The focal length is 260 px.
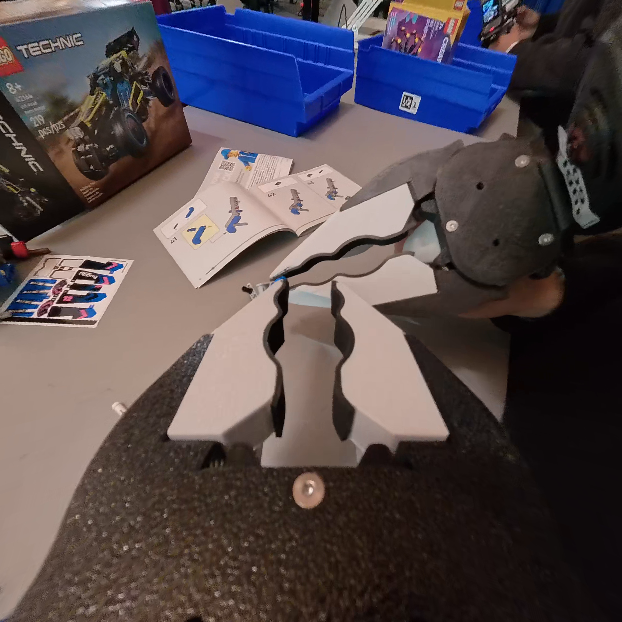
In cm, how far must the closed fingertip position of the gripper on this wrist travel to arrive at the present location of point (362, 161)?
34.2

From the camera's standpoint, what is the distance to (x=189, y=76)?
1.428 ft

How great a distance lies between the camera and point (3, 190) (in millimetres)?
231

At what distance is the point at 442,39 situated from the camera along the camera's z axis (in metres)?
0.492

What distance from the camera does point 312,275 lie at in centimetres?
26.5

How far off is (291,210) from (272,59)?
0.230 metres

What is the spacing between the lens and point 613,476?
11.8 cm

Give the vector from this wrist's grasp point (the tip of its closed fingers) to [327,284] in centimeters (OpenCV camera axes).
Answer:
(1.0, -0.2, 0.8)

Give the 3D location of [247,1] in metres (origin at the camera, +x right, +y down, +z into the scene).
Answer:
(-0.593, -2.865, 2.418)

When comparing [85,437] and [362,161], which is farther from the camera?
[362,161]

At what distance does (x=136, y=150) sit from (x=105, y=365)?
274 mm

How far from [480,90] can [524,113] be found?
406 mm

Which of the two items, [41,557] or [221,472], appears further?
[41,557]

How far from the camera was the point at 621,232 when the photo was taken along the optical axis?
0.191 m

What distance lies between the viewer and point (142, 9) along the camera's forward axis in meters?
0.275

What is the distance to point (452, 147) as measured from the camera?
0.141 m

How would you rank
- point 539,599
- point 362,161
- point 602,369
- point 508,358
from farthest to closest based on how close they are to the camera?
1. point 362,161
2. point 508,358
3. point 602,369
4. point 539,599

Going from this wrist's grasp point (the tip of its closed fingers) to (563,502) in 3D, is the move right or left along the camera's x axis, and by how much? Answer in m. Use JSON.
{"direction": "right", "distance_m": 0.126}

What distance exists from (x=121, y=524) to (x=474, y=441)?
0.076 metres

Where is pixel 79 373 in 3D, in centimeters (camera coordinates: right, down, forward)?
(-17.3, 4.7, 19.5)

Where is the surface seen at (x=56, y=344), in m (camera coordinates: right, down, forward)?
(-0.201, 0.027, 0.207)

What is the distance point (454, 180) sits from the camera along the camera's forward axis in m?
0.137

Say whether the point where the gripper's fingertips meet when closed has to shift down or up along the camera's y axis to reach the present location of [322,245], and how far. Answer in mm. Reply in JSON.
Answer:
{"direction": "up", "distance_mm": 26}

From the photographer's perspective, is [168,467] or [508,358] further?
[508,358]

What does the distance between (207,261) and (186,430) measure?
0.716 feet

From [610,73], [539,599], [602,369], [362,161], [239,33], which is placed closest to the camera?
[539,599]

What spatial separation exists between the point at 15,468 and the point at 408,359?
24.0 centimetres
